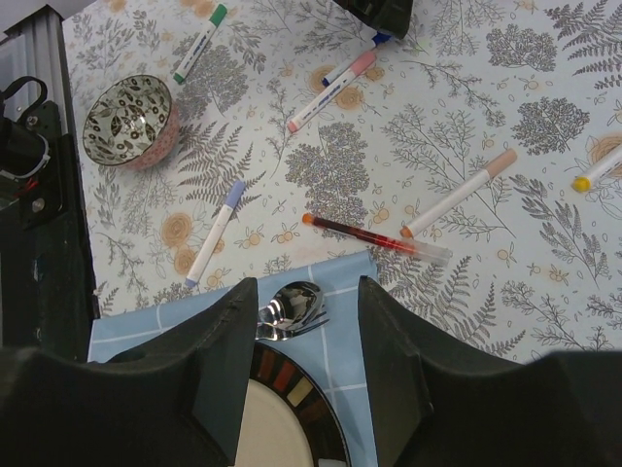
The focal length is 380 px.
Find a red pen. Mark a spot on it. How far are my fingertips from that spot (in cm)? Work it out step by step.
Where the fingertips would meet: at (307, 287), depth ≈ 14.9 cm
Red pen: at (437, 255), depth ≈ 33.0 cm
Ahead = object depth - fingertip depth = 33.0 - 14.9 = 18.1 cm
Right of the fingertips ≈ 11.1 cm
Down from the fingertips ≈ -0.4 cm
Distance = sqrt(ahead^2 + right^2 + down^2) = sqrt(18.1^2 + 11.1^2 + (-0.4)^2) = 21.2 cm
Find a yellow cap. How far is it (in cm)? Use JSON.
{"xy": [581, 184], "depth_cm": 31.1}
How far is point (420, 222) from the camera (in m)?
0.340
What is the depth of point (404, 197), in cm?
36.0
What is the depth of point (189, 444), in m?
0.070
